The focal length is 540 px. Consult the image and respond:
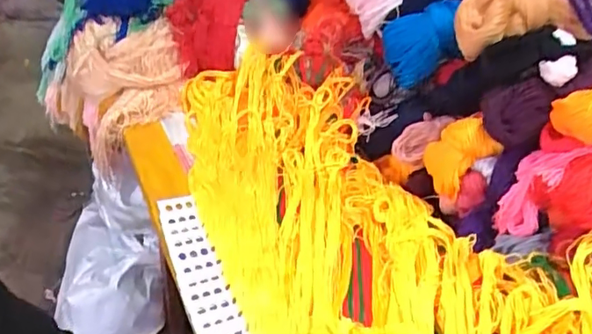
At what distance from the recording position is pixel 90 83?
0.879 meters

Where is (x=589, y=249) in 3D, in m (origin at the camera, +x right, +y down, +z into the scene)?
(0.317, 0.089, 0.580)

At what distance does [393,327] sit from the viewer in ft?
1.801

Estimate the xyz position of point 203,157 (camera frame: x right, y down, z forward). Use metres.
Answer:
(-0.139, -0.014, 0.804)

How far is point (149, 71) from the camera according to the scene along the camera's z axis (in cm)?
86.2

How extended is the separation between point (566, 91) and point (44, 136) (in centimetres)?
194.3

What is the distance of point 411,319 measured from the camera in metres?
0.561

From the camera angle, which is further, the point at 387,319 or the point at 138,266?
the point at 138,266

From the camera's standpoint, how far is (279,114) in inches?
35.09

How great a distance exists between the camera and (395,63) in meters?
0.772

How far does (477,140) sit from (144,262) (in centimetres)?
82.0

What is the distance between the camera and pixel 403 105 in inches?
31.12

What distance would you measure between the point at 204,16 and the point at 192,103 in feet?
0.504

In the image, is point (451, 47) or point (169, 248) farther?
point (451, 47)

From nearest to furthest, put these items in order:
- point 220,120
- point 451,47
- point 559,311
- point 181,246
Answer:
point 559,311 < point 181,246 < point 451,47 < point 220,120

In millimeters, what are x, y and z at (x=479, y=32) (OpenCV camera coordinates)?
(234, -171, 686)

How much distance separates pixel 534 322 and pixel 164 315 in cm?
91.2

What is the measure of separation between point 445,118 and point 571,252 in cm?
24.4

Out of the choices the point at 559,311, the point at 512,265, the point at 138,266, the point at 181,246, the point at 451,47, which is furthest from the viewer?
the point at 138,266

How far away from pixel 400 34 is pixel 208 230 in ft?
1.275

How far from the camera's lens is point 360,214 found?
2.277 ft

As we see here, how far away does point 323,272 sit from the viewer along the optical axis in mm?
641
